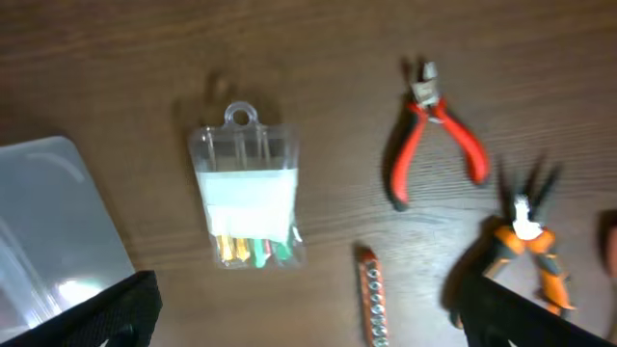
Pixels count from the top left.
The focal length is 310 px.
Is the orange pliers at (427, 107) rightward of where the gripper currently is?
yep
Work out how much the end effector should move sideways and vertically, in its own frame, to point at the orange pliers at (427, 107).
right 86 millimetres, up 21 millimetres
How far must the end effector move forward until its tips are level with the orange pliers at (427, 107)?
151 millimetres
